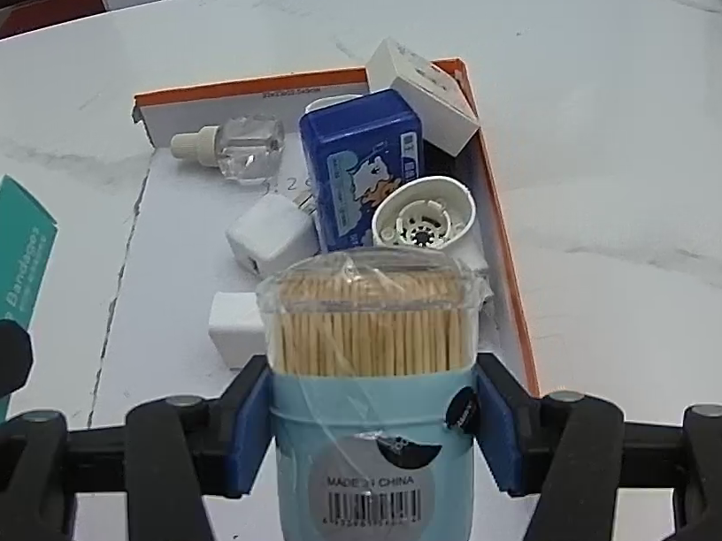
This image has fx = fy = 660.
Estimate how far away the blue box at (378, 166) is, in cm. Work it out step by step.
Real span: about 6.1 cm
Endpoints: (309, 180), (424, 158)
Apparent span = sqrt((424 - 309)^2 + (180 - 158)^2) = 117 px
Depth = focal length * real span / apparent span = 660 * 6.1 / 117 = 34.4 cm
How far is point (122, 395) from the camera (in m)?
0.34
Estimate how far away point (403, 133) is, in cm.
33.0
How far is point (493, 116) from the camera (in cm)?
46.1
